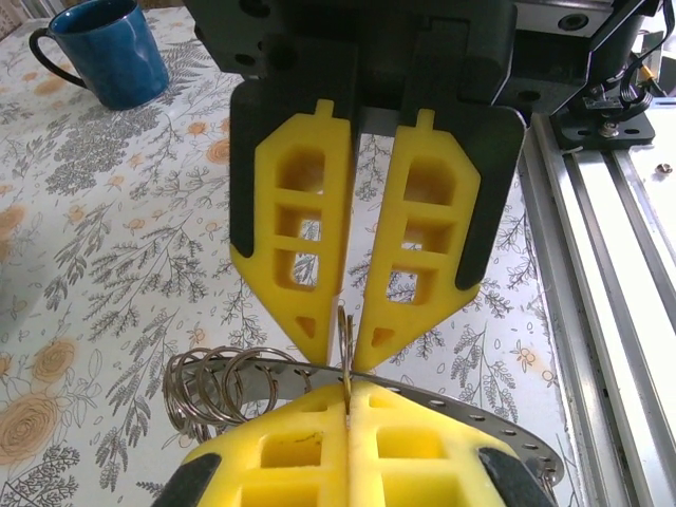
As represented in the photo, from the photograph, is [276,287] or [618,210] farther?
[618,210]

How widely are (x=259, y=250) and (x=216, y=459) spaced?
0.047 metres

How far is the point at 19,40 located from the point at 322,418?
2.633ft

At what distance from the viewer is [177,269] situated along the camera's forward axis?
0.998 ft

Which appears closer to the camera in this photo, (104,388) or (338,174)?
(338,174)

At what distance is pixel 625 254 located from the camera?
0.269 metres

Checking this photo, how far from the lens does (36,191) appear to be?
383 mm

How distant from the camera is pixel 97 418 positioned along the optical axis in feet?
0.791

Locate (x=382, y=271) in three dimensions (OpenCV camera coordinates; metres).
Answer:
(0.009, 0.004, 0.094)

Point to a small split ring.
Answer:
[345, 336]

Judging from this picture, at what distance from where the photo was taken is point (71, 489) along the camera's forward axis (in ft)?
0.719

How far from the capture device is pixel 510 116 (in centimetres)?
8.5

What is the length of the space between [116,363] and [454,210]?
0.254m

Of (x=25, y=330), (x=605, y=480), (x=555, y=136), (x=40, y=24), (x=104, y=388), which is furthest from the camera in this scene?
(x=40, y=24)

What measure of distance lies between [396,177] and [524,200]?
25.7 centimetres

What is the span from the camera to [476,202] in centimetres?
9.0

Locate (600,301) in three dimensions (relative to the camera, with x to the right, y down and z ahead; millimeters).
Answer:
(159, 29, 250)

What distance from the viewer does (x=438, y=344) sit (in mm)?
245
